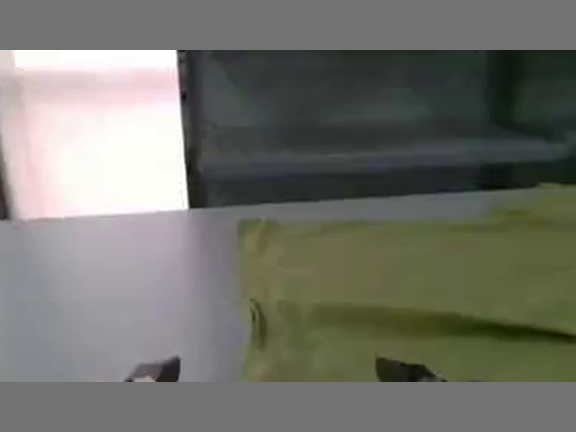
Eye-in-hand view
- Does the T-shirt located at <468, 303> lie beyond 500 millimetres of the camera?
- no
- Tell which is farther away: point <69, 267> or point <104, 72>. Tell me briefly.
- That's point <104, 72>.
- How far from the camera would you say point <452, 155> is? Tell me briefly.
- 1165 millimetres, roughly.
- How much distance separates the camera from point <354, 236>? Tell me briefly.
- 465 millimetres.
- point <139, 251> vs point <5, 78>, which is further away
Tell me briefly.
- I think point <5, 78>.
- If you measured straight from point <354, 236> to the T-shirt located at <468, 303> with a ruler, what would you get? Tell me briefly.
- Close to 145 millimetres.
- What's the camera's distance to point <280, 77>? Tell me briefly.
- About 1408 millimetres from the camera.
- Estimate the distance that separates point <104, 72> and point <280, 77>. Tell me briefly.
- About 575 millimetres apart.
